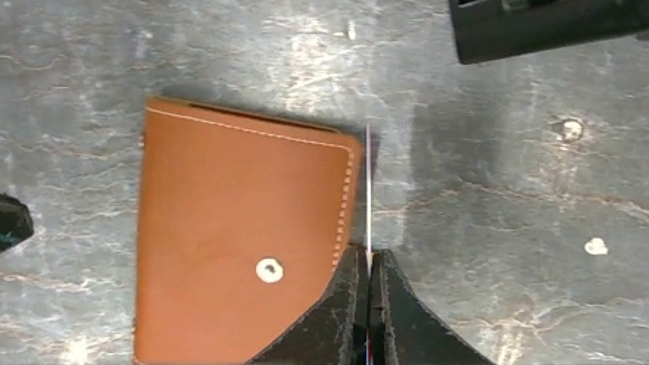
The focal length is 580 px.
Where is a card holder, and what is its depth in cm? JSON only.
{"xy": [247, 195], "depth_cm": 19.7}
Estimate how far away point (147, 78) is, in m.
0.210
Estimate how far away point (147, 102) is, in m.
0.201
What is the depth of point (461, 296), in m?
0.208
